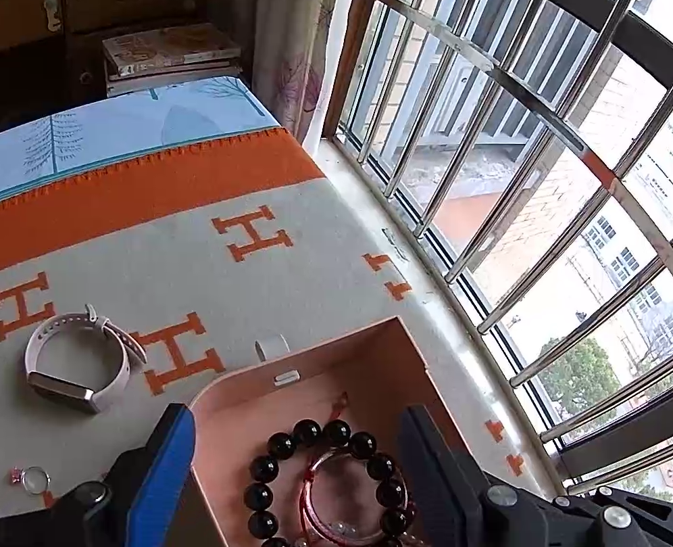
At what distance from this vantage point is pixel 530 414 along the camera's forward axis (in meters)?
0.661

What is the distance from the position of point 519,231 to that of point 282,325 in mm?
508

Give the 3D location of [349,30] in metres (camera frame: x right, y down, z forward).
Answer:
(0.041, -0.525, 0.790)

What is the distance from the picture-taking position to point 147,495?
0.225 ft

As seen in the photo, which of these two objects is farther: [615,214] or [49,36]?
[49,36]

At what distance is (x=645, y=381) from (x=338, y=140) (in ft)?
2.758

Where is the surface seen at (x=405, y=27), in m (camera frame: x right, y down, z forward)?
(0.145, -0.478, 0.700)

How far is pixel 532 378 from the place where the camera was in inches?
26.57

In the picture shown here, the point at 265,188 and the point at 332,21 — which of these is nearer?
the point at 265,188

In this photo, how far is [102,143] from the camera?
0.332 m

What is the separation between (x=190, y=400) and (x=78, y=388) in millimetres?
65

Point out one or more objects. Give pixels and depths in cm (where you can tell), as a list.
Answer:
- pink open box (365, 346): 23.9 cm
- pale pink smartwatch (71, 360): 21.1 cm
- red cord bracelet (310, 509)
- black bead bracelet (263, 496)

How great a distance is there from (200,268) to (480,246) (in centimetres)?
55.8

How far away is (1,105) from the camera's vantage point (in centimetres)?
73.4

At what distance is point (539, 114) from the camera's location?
20.30 inches

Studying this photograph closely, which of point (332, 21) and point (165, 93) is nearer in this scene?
point (165, 93)

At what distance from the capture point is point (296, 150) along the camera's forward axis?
37.6 cm

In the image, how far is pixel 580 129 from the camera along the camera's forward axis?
0.486 m
